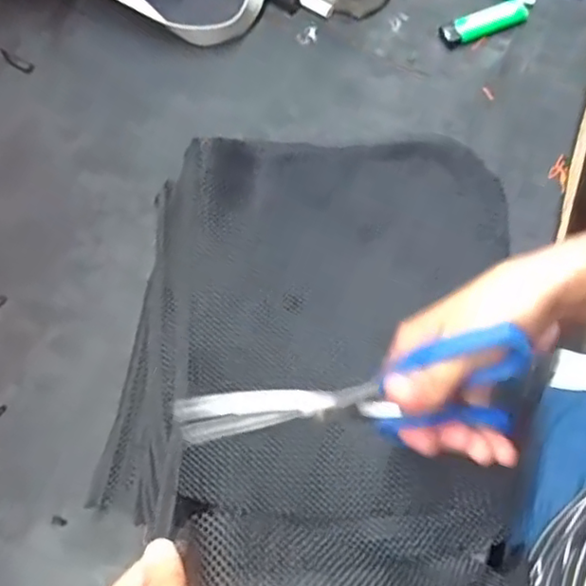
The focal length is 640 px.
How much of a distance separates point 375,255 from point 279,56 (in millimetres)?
212

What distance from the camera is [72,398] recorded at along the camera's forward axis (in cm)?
46.4

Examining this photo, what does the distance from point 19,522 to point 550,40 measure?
555 millimetres

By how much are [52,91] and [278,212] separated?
0.24 metres

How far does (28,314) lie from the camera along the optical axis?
0.49 m

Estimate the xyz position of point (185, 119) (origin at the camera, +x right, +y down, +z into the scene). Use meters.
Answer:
(-0.087, -0.149, 0.545)

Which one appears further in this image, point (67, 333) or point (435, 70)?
point (435, 70)

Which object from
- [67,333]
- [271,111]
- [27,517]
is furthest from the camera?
[271,111]

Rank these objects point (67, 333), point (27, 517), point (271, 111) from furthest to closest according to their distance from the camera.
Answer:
1. point (271, 111)
2. point (67, 333)
3. point (27, 517)

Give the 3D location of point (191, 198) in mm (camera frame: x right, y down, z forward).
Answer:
(-73, -72, 485)

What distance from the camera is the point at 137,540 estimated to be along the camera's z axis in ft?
1.37

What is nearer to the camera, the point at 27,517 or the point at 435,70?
the point at 27,517

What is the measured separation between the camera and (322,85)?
1.794 ft

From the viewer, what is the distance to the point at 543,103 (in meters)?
0.51

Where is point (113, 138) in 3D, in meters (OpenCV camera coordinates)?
(-0.146, -0.130, 0.545)

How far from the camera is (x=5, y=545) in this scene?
0.43 m

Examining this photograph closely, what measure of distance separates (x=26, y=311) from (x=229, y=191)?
6.79 inches

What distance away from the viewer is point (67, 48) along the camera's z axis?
58.6 cm

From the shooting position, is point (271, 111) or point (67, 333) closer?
point (67, 333)

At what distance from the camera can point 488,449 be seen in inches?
13.39

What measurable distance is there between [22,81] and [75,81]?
0.158 ft

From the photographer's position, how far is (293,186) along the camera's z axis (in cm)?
50.1

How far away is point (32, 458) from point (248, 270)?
190 mm
